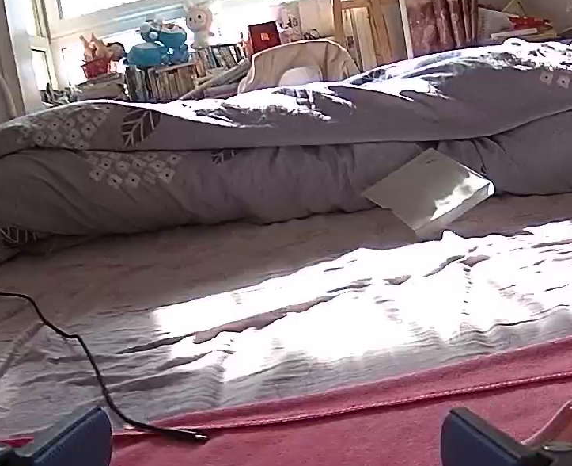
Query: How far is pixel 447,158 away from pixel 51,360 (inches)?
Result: 23.7 in
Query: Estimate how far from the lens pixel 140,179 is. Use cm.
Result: 89.9 cm
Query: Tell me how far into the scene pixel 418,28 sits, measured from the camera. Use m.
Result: 2.131 m
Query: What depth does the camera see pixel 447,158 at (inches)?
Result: 33.2 in
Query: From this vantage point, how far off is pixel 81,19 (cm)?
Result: 287.1 cm
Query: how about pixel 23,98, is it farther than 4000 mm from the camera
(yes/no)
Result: No
